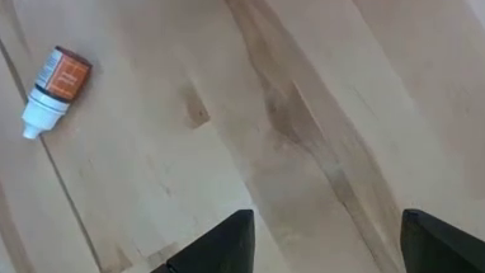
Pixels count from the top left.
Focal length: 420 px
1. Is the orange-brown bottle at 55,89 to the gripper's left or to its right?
Left.
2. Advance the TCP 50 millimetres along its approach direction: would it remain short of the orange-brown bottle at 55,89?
Yes.
